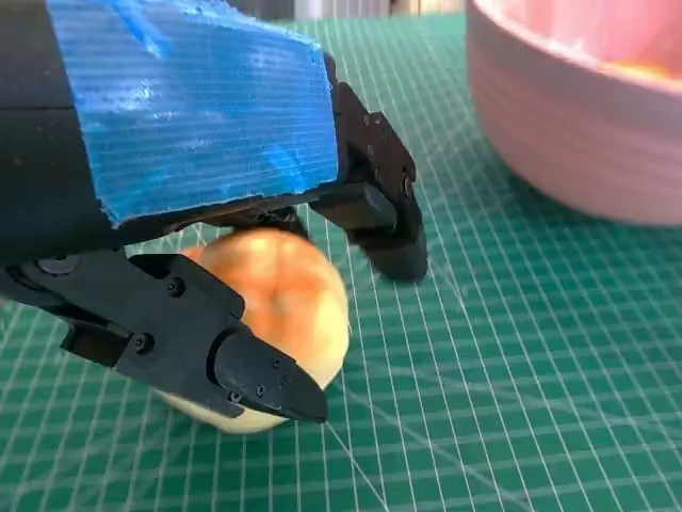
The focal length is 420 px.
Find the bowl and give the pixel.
(x=574, y=117)

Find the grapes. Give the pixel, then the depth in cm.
not in this picture

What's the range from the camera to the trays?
trays not found

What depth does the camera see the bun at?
12.7 cm

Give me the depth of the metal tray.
not visible

